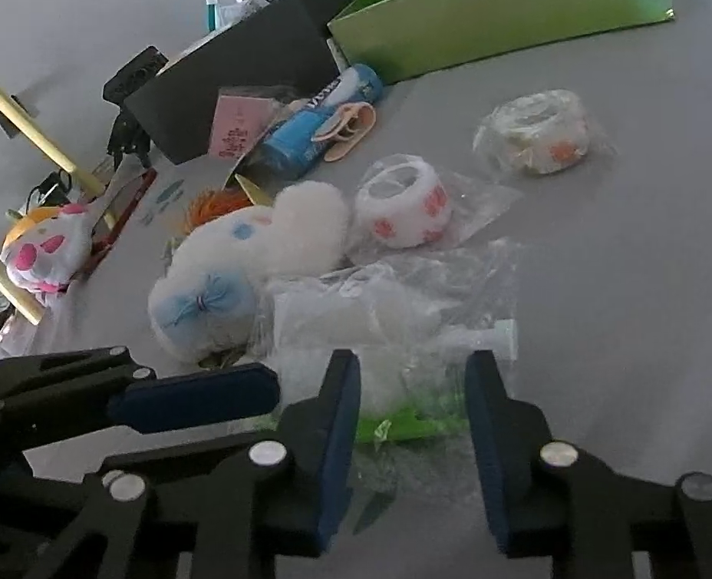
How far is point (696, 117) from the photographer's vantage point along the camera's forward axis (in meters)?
0.166

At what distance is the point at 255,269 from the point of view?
20.7 cm

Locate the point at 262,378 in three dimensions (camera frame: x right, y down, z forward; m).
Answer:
(-0.026, 0.025, 0.128)

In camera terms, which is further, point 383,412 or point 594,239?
point 594,239

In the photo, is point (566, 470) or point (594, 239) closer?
point (566, 470)

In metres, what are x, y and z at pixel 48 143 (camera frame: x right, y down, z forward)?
(-0.566, -0.241, 0.694)

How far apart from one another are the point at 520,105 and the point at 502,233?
0.230 ft

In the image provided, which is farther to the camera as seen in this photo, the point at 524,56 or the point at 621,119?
the point at 524,56

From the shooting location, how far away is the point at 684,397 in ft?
0.353

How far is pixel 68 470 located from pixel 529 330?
0.293 meters

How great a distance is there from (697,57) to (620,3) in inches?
3.24

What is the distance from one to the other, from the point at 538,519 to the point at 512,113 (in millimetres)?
194

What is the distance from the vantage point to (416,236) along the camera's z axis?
215mm

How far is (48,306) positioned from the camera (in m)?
0.493

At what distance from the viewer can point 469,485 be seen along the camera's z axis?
0.129 m

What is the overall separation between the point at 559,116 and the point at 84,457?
0.334 metres

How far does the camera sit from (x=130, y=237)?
1.587 feet

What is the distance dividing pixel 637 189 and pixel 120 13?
151.2 centimetres

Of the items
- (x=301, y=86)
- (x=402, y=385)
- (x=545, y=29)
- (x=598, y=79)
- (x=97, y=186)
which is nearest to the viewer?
(x=402, y=385)

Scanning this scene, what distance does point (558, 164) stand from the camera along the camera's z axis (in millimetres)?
197

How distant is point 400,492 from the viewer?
0.140 m

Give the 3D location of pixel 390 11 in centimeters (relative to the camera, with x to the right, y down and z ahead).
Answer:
(2.2, -21.5, 32.1)

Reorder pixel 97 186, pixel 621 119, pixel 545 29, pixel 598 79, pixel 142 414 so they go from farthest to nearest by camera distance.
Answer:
pixel 97 186
pixel 545 29
pixel 598 79
pixel 621 119
pixel 142 414
